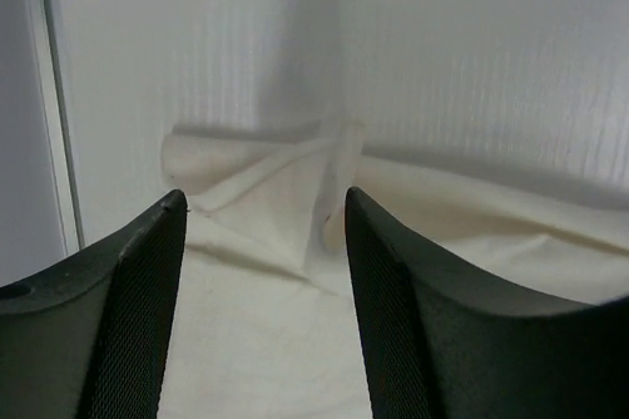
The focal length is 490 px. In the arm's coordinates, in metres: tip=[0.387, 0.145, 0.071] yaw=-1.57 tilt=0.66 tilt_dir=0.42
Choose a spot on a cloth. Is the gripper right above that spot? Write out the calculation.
Cloth: pixel (266, 355)
Going straight down, the gripper lands at: (306, 144)
Gap right in the picture ≈ -0.019 m
Gap up in the picture ≈ -0.112 m
Picture right, in the arm's axes = (cos(yaw), sin(yaw)) = (cos(-1.57), sin(-1.57)) = (0.001, -1.000)
Picture up, in the arm's axes = (-sin(yaw), cos(yaw)) = (1.000, 0.001)
Move = gap right × picture right + gap up × picture up = -0.019 × (0.001, -1.000) + (-0.112) × (1.000, 0.001) = (-0.112, 0.019) m
Target = tip + move = (0.387, 0.145) + (-0.112, 0.019) = (0.275, 0.164) m
Distance to move = √((-0.112)² + 0.019²) = 0.114 m
Lined up (within 0.02 m)? 0.114 ≥ 0.02, so no
